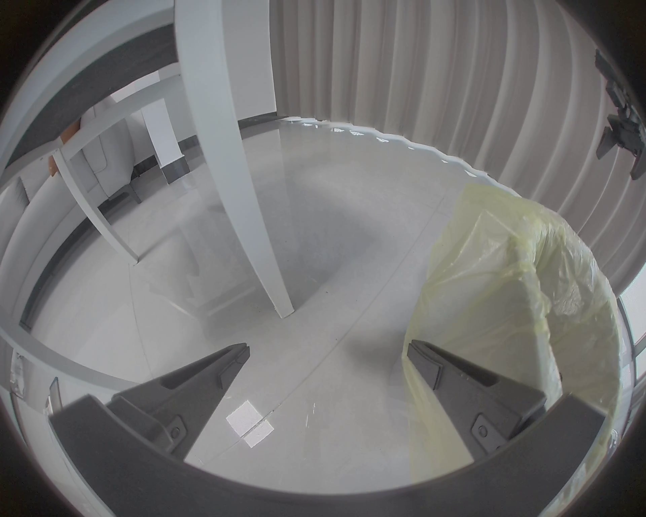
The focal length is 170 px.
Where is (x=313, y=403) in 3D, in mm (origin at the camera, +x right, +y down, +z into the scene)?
(-14, 205, 205)

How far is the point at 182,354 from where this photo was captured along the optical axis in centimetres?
23.3

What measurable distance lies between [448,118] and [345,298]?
1233mm

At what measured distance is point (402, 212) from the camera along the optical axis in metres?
0.48

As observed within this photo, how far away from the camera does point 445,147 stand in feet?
2.74

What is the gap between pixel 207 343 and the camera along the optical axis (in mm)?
251

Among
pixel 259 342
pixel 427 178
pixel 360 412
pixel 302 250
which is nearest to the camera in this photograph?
pixel 360 412

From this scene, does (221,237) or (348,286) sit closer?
(348,286)

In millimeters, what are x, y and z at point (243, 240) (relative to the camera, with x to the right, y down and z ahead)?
(-69, -17, 142)

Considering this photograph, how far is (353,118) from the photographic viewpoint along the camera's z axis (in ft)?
3.60

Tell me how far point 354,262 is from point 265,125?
1796 millimetres

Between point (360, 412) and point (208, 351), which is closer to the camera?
point (360, 412)

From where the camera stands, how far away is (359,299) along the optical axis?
0.31m

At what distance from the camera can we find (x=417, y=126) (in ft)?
2.81

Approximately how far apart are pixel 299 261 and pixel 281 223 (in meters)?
0.14

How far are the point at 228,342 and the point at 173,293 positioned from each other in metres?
0.19

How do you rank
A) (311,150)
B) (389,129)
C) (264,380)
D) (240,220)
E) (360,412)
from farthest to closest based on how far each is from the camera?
1. (389,129)
2. (311,150)
3. (264,380)
4. (360,412)
5. (240,220)

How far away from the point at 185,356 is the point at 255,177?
633 mm

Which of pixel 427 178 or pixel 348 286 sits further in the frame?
pixel 427 178

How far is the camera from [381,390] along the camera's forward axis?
0.21 metres

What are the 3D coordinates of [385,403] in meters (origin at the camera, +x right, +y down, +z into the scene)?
(0.091, 0.210, 0.202)

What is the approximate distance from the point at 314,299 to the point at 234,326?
153 mm

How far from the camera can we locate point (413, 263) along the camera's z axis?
0.36 metres
